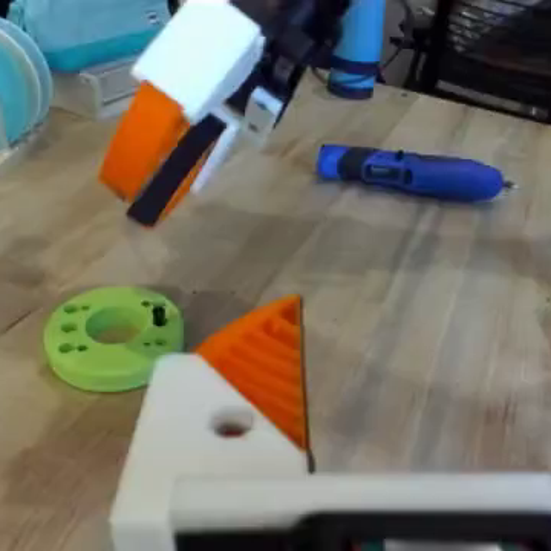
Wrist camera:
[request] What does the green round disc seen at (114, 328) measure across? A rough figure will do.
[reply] 9 centimeters
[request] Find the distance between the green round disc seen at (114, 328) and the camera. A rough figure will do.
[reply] 39 centimeters
